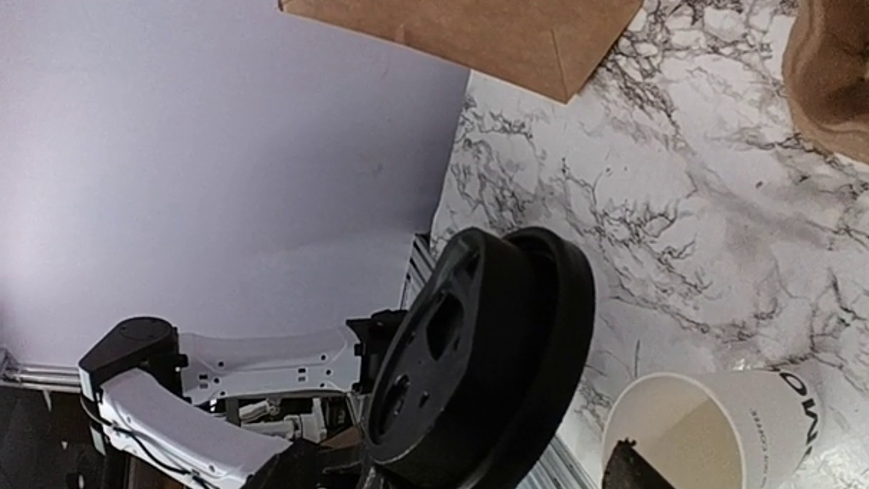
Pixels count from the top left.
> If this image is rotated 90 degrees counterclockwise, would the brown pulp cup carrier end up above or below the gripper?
above
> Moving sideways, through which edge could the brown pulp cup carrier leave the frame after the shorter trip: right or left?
right
